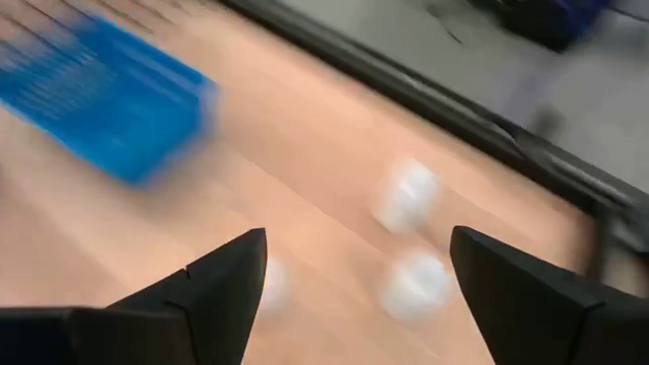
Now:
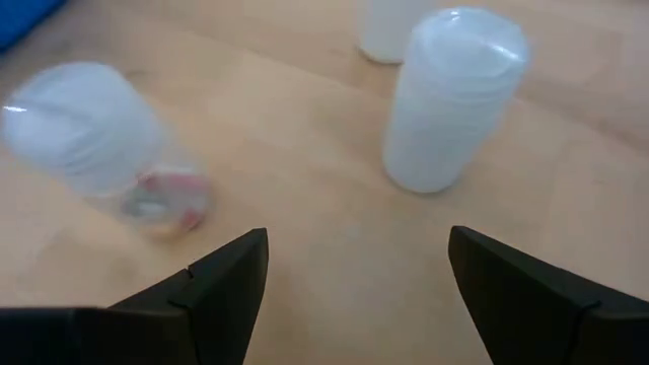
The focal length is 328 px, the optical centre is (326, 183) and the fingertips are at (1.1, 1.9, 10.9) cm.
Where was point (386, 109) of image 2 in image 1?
[384, 261]
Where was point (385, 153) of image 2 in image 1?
[380, 291]
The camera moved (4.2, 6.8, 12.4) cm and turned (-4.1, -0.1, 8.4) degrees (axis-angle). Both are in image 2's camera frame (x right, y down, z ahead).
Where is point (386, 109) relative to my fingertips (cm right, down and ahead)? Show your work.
Same point in image 1: (384, 261)
Lens distortion: small
Corrected for the turn = (384, 261) rotated by (4.1, 0.1, -8.4) degrees = (393, 228)
Shift in y = 228 - 109 = 119 px
Pixels from centre = 228 - 183 = 45 px
Depth = (focal length · move down - pixels from centre · move ahead) / shift = (328 · 6.8 - 45 · 12.4) / 119 = (2230.4 - 558) / 119 = 1672.4 / 119 = 14.1 cm
Right of the camera = (x - centre x) · depth / focal length = (386 - 326) · 14.1 / 328 = 2.6 cm
Down from the camera = (y - centre y) · depth / focal length = (109 - 183) · 14.1 / 328 = -3.2 cm
Offset = (right, down, depth) - fingertips = (2.6, -3.2, 14.1) - (1.1, 1.9, 10.9) = (1.5, -5.1, 3.2) cm
Would the fingertips close on that exact spot? no
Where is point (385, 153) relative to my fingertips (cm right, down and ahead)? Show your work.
Same point in image 1: (380, 291)
Lens distortion: small
Corrected for the turn = (380, 291) rotated by (4.1, 0.1, -8.4) degrees = (393, 257)
Shift in y = 257 - 153 = 104 px
Pixels from centre = 257 - 183 = 74 px
Depth = (focal length · move down - pixels from centre · move ahead) / shift = (328 · 6.8 - 74 · 12.4) / 104 = (2230.4 - 917.6) / 104 = 1312.8 / 104 = 12.6 cm
Right of the camera = (x - centre x) · depth / focal length = (385 - 326) · 12.6 / 328 = 2.3 cm
Down from the camera = (y - centre y) · depth / focal length = (153 - 183) · 12.6 / 328 = -1.2 cm
Offset = (right, down, depth) - fingertips = (2.3, -1.2, 12.6) - (1.1, 1.9, 10.9) = (1.2, -3.1, 1.7) cm
Would the fingertips close on that exact spot? no
